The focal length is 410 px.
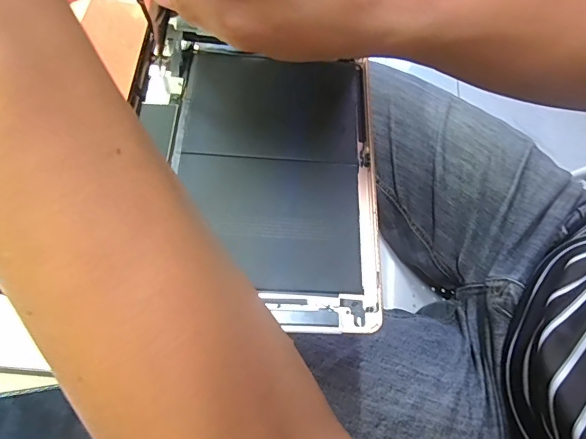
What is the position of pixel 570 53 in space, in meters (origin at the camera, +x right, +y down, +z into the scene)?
(0.154, -0.092, 0.226)

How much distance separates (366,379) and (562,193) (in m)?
0.311

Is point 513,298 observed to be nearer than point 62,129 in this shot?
No

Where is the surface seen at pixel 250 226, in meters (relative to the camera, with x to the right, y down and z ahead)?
(-0.027, 0.005, 0.265)

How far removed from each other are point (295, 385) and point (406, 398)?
0.228 meters

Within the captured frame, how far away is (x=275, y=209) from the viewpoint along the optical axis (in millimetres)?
273

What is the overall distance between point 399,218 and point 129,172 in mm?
476

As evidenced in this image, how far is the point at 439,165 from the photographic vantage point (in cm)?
49.8

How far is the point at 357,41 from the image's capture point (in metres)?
0.201

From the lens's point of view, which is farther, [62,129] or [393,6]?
[393,6]

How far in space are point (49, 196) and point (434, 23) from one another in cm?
18.4

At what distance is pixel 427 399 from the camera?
1.155 feet

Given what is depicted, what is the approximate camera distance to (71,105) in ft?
0.350

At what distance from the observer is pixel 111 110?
0.116 metres

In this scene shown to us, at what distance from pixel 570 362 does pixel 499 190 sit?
0.796 feet

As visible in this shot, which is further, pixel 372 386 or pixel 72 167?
pixel 372 386

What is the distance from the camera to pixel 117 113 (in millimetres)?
118

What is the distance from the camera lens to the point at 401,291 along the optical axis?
57.4cm

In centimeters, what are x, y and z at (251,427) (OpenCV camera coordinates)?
(-1.3, 6.6, 12.6)

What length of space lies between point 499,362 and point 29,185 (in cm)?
39.2

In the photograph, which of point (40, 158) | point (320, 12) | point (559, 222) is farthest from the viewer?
point (559, 222)

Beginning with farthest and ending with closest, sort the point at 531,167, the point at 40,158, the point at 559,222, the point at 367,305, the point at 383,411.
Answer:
the point at 531,167 → the point at 559,222 → the point at 383,411 → the point at 367,305 → the point at 40,158

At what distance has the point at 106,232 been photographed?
0.109 m
